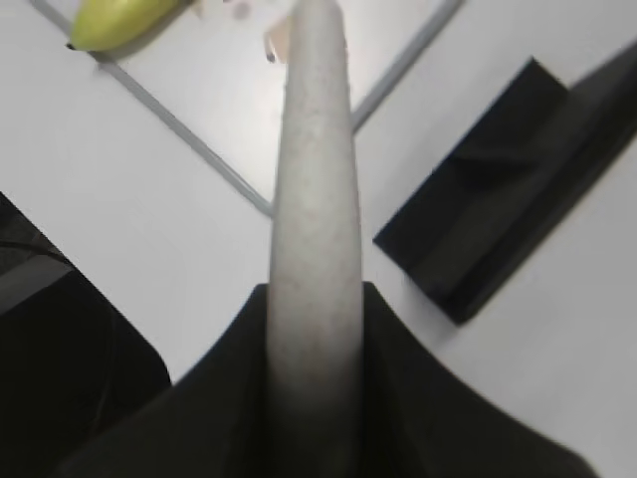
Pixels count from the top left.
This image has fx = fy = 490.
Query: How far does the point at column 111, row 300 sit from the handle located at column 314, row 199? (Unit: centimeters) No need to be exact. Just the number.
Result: 30
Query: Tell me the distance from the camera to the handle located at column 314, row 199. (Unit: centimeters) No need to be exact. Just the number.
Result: 9
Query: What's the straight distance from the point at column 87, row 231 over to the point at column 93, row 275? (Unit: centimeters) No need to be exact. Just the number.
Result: 3
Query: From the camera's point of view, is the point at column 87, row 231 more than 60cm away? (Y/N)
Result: N
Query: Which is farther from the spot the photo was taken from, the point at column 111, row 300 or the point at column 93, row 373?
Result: point at column 93, row 373
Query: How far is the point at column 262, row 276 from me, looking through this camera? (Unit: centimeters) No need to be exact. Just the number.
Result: 34
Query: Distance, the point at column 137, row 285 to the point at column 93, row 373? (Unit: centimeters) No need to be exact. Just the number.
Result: 23
